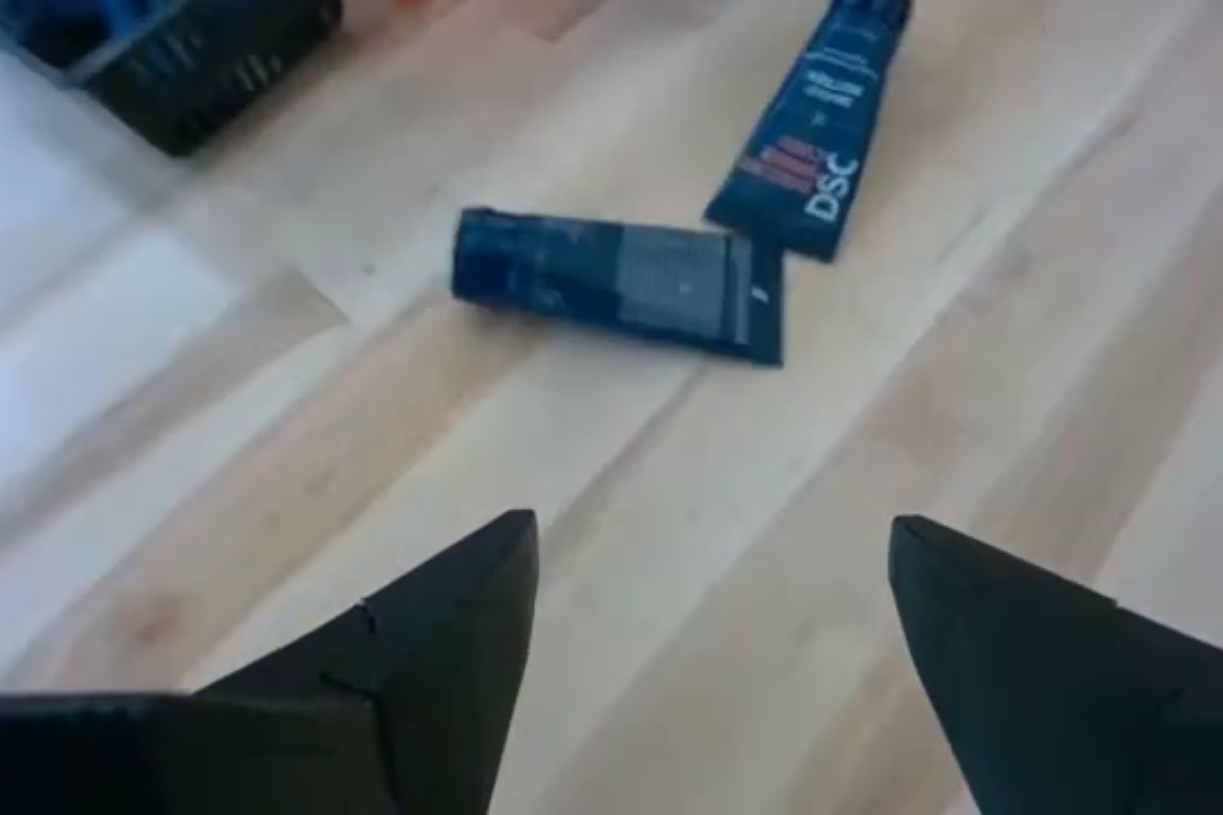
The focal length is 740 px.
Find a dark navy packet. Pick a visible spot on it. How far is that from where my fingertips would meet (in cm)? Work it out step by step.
Where the fingertips would meet: pixel (717, 542), depth ≈ 11.0 cm
Dark navy packet: pixel (680, 286), depth ≈ 22.0 cm
Ahead = object depth - fingertip depth = 22.0 - 11.0 = 11.0 cm
Right of the fingertips ≈ -0.1 cm
Down from the fingertips ≈ -5.7 cm
Distance = √(ahead² + right² + down²) = √(11.0² + (-0.1)² + (-5.7)²) = 12.4 cm
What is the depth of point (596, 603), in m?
0.197
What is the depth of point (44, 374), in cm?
21.8
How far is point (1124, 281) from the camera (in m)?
0.235
